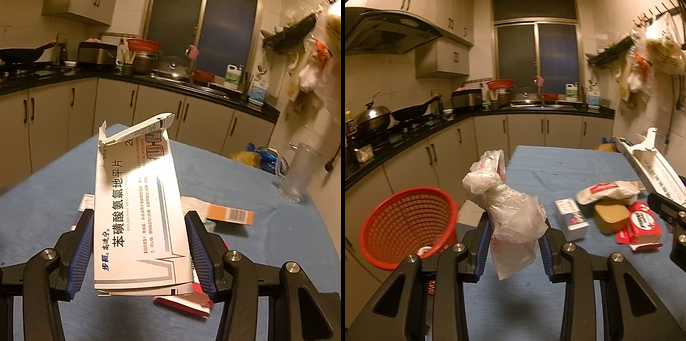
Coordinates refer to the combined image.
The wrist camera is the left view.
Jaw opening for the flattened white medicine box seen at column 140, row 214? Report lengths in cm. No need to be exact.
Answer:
5 centimetres
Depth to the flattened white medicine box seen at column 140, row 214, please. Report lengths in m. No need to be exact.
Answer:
0.11 metres
